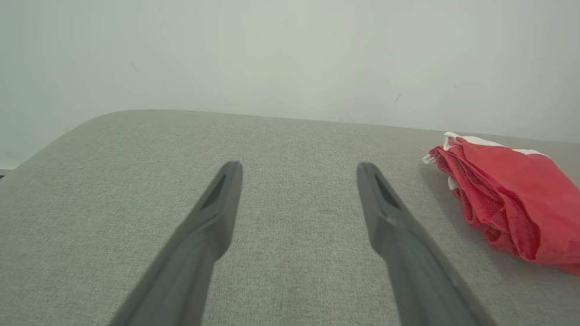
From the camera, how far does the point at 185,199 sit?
0.926 ft

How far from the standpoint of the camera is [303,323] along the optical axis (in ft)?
0.639

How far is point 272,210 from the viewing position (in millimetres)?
274

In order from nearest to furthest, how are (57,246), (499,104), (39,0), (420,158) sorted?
(57,246)
(420,158)
(39,0)
(499,104)

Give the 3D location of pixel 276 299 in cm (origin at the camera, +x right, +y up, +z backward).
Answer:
(-0.9, -9.9, -20.7)

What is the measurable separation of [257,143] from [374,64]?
37.7cm

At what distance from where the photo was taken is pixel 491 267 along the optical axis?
238 mm

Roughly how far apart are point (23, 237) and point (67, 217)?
35 mm

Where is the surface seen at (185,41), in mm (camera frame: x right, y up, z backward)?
(-216, 255, -591)

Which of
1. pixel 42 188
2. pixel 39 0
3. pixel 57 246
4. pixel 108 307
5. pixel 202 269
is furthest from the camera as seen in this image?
pixel 39 0

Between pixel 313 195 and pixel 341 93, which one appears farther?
pixel 341 93

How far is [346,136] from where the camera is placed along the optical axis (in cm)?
42.5

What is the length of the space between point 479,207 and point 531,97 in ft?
1.980

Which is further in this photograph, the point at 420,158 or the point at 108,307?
the point at 420,158

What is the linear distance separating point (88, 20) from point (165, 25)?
6.30 inches

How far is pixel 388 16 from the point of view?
1.881ft

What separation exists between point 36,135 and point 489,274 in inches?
36.81

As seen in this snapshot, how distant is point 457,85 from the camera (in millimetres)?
644

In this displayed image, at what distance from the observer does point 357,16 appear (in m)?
0.572

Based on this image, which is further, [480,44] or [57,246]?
[480,44]

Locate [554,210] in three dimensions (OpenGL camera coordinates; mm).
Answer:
(228, -41, -239)

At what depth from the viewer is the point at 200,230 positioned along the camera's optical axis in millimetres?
78

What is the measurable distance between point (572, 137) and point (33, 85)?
132.5 centimetres
